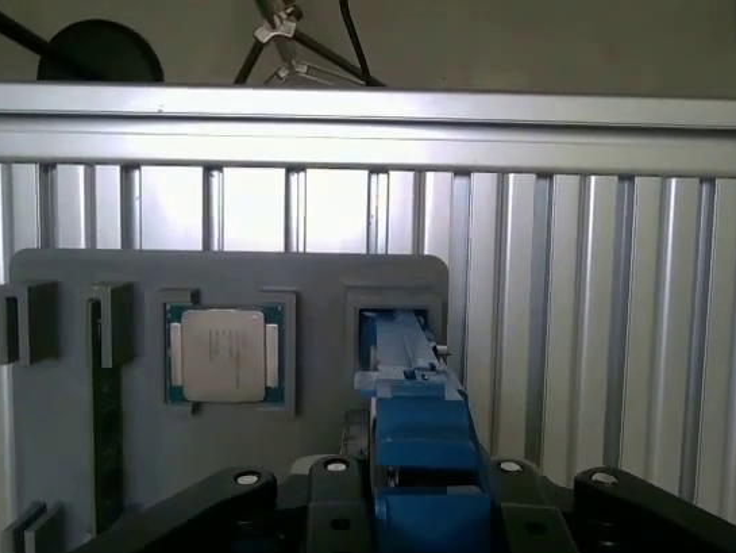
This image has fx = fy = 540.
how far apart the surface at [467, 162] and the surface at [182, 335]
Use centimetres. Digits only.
16
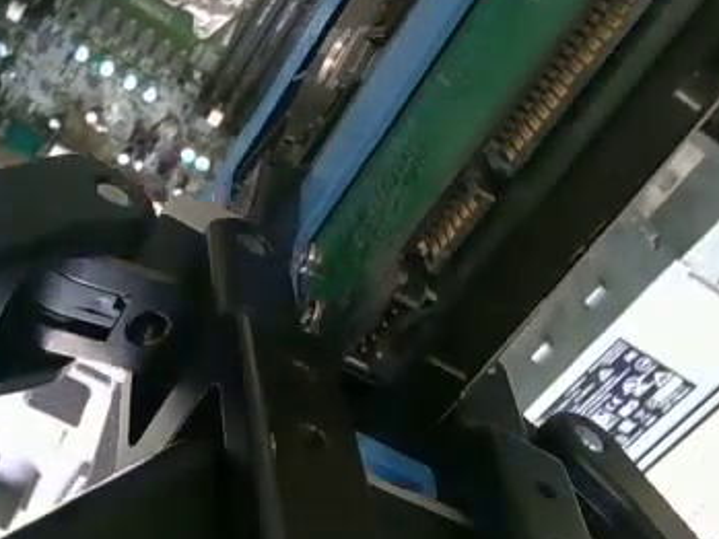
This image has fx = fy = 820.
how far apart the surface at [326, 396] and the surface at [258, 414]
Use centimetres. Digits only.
1
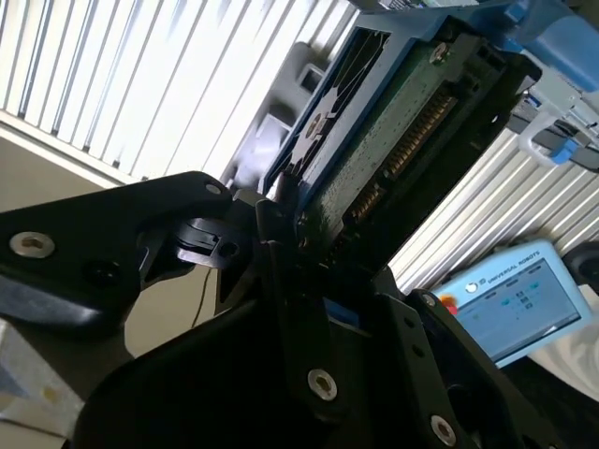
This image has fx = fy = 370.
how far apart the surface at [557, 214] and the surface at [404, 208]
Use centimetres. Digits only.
53
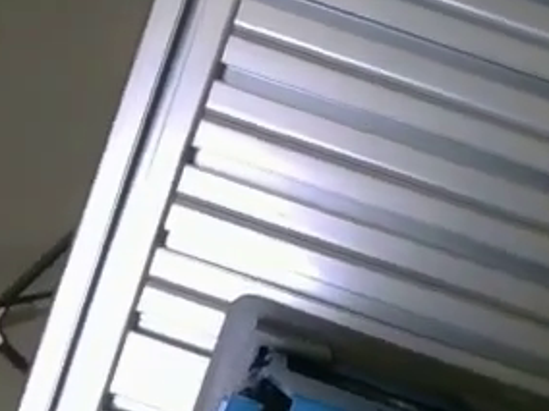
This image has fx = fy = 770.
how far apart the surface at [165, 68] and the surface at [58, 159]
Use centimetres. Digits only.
84
